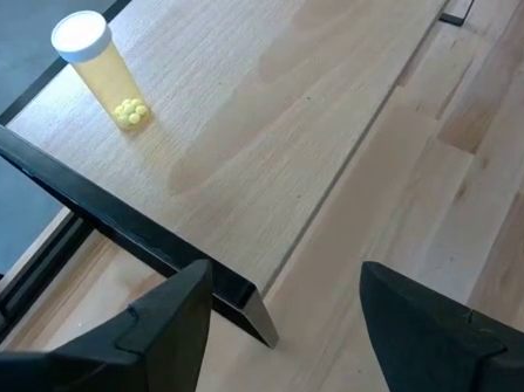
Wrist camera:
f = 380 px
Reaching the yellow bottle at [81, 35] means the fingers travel 9 cm left, 7 cm up and 10 cm forward.
